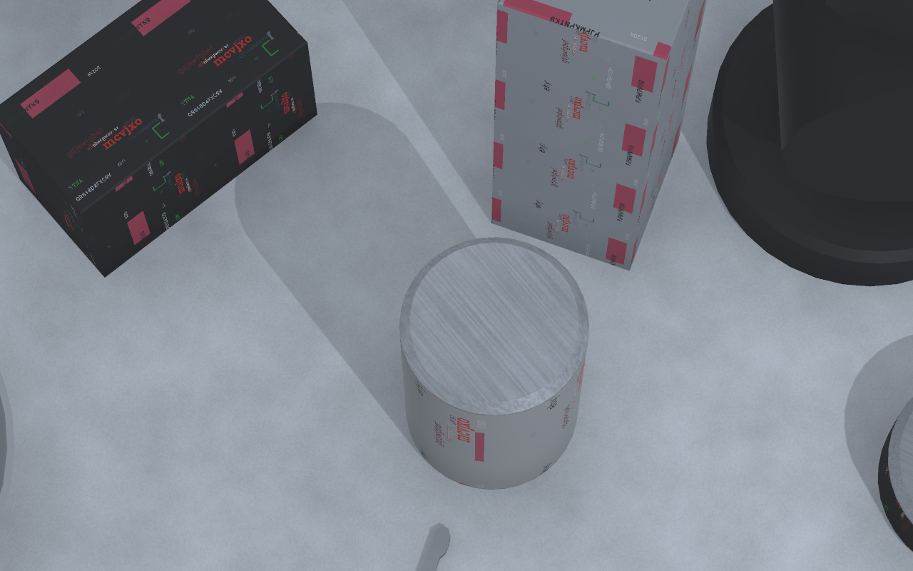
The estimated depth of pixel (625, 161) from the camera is 0.943 m.
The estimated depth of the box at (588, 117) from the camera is 0.918 m.
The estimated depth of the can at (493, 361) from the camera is 0.914 m.
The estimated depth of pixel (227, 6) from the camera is 1.011 m.
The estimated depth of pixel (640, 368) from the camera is 1.029 m.
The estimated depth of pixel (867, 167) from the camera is 0.948 m.
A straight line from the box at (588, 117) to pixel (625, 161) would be 0.033 m long.
